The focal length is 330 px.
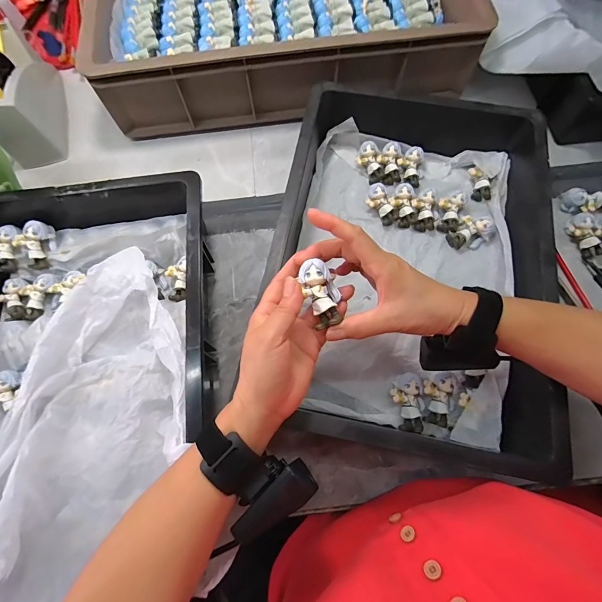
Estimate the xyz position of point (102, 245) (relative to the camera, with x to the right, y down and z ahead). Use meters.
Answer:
(-0.255, -0.071, 0.418)

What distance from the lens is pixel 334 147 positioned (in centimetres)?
51.1

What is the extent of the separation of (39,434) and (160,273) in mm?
213

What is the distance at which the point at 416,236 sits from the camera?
18.35 inches

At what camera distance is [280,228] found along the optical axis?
0.366m

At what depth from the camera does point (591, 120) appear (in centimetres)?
46.9

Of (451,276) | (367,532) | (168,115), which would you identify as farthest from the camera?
(168,115)

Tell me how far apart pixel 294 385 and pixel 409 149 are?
406mm

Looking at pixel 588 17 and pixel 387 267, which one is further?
pixel 588 17

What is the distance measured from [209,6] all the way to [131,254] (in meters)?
0.450

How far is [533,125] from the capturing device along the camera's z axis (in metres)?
0.422

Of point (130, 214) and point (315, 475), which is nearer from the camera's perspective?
point (315, 475)

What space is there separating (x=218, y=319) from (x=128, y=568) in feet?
0.860

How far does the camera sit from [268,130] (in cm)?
53.6

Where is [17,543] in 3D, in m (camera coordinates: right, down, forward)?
(-0.244, 0.209, 0.280)

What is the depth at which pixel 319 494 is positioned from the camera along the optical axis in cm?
36.4

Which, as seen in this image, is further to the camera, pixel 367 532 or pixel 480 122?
pixel 480 122

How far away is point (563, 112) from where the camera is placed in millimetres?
484

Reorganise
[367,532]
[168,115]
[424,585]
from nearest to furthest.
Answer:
[424,585], [367,532], [168,115]

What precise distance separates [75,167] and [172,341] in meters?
0.381

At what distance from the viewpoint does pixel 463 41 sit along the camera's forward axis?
462mm

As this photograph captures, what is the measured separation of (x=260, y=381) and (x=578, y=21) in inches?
28.93

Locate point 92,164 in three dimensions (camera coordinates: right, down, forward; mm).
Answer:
(-333, -218, 520)
